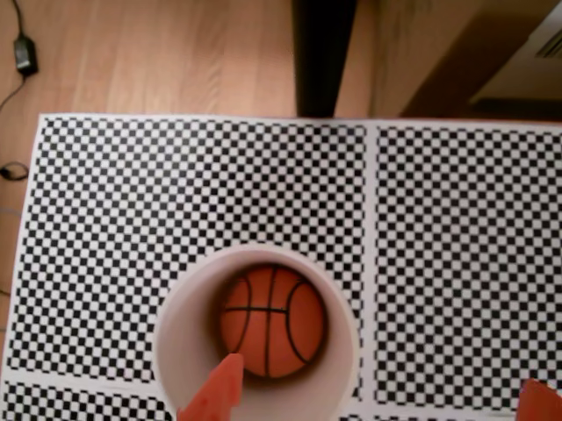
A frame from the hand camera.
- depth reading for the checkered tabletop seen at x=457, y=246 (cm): 22.3
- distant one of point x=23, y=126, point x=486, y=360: point x=23, y=126
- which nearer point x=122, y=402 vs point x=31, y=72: point x=122, y=402
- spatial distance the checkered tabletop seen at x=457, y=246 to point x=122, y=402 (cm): 26.6
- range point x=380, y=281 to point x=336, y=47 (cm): 16.0
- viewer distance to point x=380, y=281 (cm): 22.4
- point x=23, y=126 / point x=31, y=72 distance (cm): 13.8
